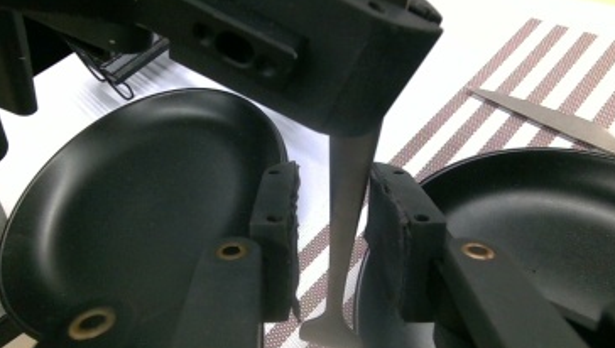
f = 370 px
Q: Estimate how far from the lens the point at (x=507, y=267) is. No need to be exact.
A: I'd say 8 cm.
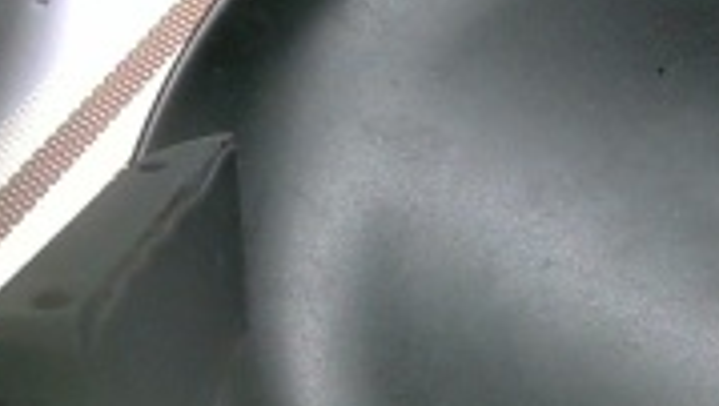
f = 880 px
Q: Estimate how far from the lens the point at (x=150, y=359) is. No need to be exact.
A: I'd say 8 cm.
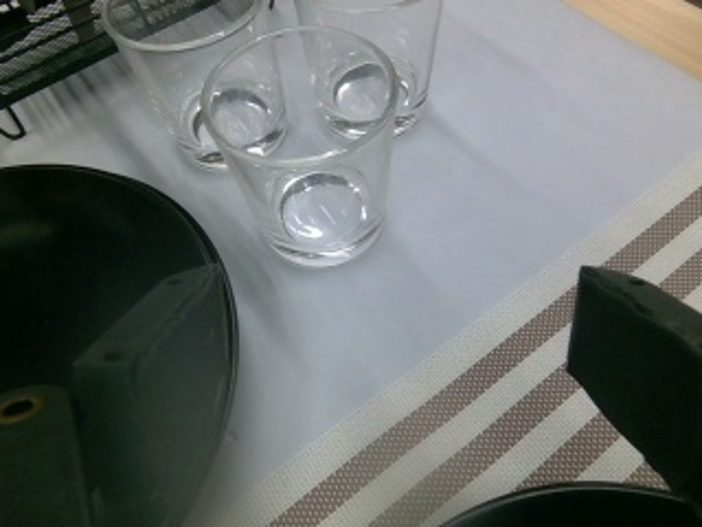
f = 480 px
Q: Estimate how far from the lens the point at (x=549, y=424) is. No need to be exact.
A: I'd say 19 cm.
